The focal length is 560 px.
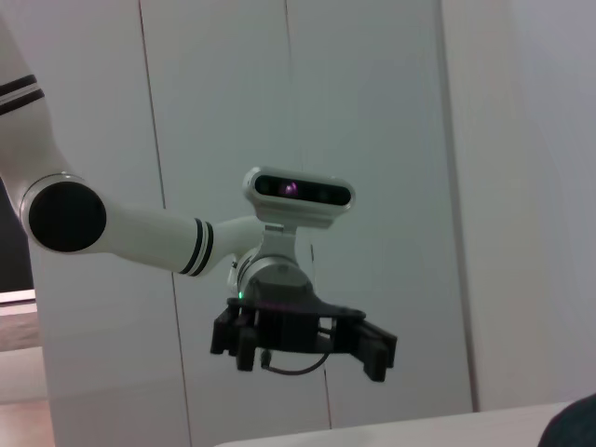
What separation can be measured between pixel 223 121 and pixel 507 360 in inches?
33.11

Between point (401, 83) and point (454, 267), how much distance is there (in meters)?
0.458

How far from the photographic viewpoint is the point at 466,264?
4.303ft

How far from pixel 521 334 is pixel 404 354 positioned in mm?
364

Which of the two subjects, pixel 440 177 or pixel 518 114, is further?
pixel 440 177

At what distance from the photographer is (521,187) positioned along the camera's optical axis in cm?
100.2

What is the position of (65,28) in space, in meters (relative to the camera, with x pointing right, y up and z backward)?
(-0.583, 0.481, -1.392)

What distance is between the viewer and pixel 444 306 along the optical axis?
1.368 metres

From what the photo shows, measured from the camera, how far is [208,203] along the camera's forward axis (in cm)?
139.6

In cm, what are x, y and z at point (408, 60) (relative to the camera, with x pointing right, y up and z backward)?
(24.5, 38.9, -133.6)

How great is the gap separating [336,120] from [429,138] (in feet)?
0.740

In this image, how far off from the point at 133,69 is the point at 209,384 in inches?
31.96

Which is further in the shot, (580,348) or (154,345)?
(154,345)

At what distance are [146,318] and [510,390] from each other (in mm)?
881

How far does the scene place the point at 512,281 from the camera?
109.4 cm

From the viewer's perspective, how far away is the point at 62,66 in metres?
1.398

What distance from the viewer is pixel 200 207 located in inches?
55.05

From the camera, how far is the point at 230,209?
139.3 centimetres

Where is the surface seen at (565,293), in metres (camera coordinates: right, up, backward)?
(0.417, -0.110, -0.909)

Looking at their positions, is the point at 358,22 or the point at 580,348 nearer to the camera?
the point at 580,348

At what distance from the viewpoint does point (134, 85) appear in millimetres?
1391
